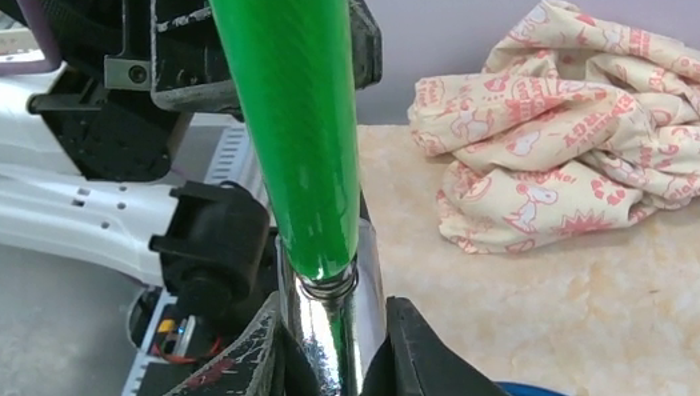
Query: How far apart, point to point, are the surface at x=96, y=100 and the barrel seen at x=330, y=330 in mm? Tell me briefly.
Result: I get 242 millimeters.
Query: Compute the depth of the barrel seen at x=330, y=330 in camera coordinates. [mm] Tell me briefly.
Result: The camera is 115 millimeters from the barrel seen at x=330, y=330.
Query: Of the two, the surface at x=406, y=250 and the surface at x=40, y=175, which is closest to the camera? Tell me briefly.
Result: The surface at x=40, y=175, it seems.
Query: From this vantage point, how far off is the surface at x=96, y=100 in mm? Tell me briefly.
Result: I'd estimate 306 millimeters.
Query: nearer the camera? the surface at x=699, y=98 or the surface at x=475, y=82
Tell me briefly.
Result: Going with the surface at x=699, y=98.
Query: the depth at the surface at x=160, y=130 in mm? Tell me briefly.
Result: Estimated at 306 millimeters.
